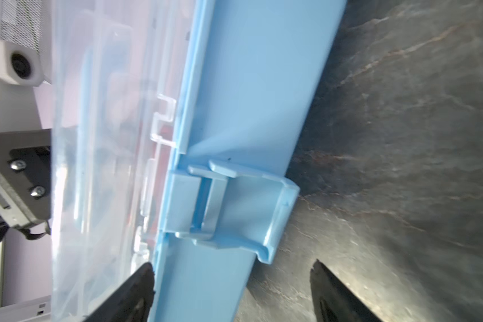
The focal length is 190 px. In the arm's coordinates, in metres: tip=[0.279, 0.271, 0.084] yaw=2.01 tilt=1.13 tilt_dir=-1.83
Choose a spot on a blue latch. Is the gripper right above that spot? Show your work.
Blue latch: at (230, 204)
Where the gripper would land: (321, 255)
Offset right in the image ≈ 0.001 m
Offset up in the image ≈ 0.033 m
Image right, in the arm's axes = (cos(yaw), sin(yaw)) = (cos(2.01), sin(2.01)) = (-0.425, 0.905)
Image up, in the arm's axes = (-sin(yaw), cos(yaw)) = (-0.905, -0.425)
Move = offset right × image right + offset up × image up = 0.001 × (-0.425, 0.905) + 0.033 × (-0.905, -0.425) = (-0.030, -0.013) m
Goal = tip + move = (0.279, 0.271) + (-0.030, -0.013) = (0.249, 0.258) m
Distance to move = √((-0.030)² + (-0.013)²) = 0.033 m
Lined up (within 0.02 m)? 0.033 ≥ 0.02, so no
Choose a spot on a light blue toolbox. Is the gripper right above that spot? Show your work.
Light blue toolbox: at (185, 83)
Where the gripper would land: (321, 255)
Offset right in the image ≈ 0.011 m (measured parallel to the ground, though from here the point appears left of the landing spot)
Offset up in the image ≈ 0.081 m
Image right, in the arm's axes = (cos(yaw), sin(yaw)) = (cos(2.01), sin(2.01)) = (-0.425, 0.905)
Image up, in the arm's axes = (-sin(yaw), cos(yaw)) = (-0.905, -0.425)
Move = offset right × image right + offset up × image up = 0.011 × (-0.425, 0.905) + 0.081 × (-0.905, -0.425) = (-0.078, -0.024) m
Goal = tip + move = (0.279, 0.271) + (-0.078, -0.024) = (0.201, 0.247) m
Distance to move = √((-0.078)² + (-0.024)²) = 0.082 m
Lined up (within 0.02 m)? 0.082 ≥ 0.02, so no
